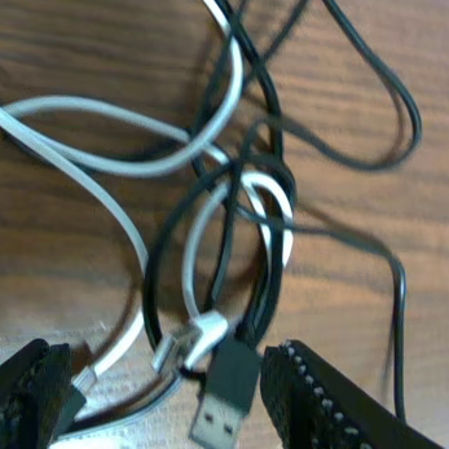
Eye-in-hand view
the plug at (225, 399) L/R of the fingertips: Right.
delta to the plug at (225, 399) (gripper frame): 1.7 cm right / 2.5 cm down / 1.2 cm forward.
